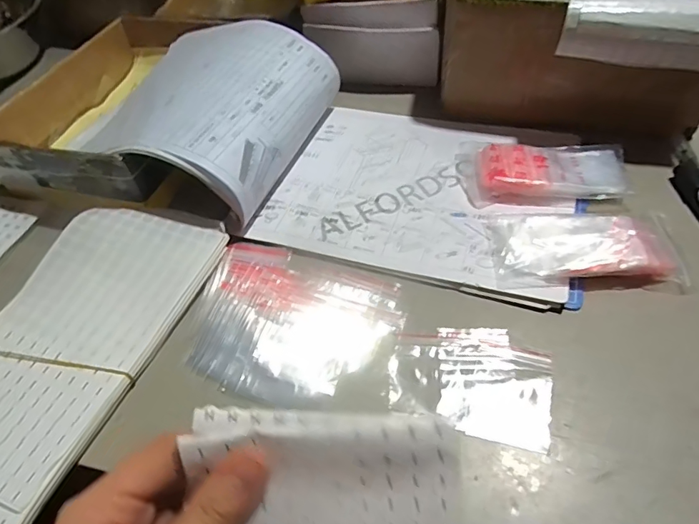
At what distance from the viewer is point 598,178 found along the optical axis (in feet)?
1.326

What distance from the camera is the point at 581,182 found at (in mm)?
397

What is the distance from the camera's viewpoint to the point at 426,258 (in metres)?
0.381

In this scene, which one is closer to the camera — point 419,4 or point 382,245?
point 382,245

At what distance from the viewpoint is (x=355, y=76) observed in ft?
2.088

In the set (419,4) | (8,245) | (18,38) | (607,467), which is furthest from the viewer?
(18,38)

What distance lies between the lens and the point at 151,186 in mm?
423

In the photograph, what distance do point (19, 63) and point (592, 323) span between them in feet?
2.520

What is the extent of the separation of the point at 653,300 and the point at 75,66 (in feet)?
1.980

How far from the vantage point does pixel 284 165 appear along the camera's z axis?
449 millimetres

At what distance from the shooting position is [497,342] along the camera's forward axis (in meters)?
0.331

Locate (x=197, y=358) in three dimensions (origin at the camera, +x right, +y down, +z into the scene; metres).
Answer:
(-0.109, 0.069, 0.338)

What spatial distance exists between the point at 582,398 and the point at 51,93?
57.2 centimetres

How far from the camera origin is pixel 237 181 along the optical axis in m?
0.378

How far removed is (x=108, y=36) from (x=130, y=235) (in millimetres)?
301

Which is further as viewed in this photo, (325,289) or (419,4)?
(419,4)

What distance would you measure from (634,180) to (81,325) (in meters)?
0.473

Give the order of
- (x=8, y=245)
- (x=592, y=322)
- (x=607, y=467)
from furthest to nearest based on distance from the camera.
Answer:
1. (x=8, y=245)
2. (x=592, y=322)
3. (x=607, y=467)

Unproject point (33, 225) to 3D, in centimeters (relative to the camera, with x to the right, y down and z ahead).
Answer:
(-29.8, -3.4, 44.5)

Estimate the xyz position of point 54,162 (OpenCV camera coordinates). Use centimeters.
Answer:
(-25.7, -8.7, 41.2)

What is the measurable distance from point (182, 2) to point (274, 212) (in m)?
0.371

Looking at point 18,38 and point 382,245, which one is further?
point 18,38

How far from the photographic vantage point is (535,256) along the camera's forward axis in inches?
14.21
